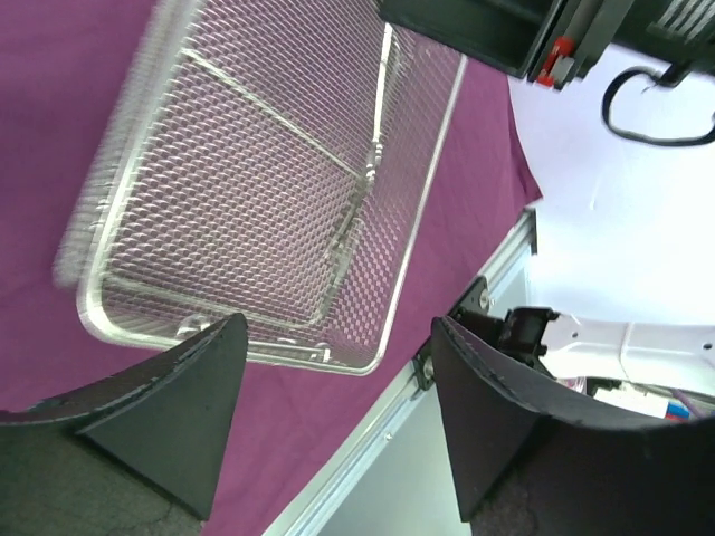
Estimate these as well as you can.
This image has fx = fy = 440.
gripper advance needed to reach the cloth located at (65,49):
16 cm
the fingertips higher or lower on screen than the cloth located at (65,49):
Lower
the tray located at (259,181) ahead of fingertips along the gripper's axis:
19 cm
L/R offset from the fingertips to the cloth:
15 cm left
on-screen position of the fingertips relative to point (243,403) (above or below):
Above
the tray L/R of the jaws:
Left
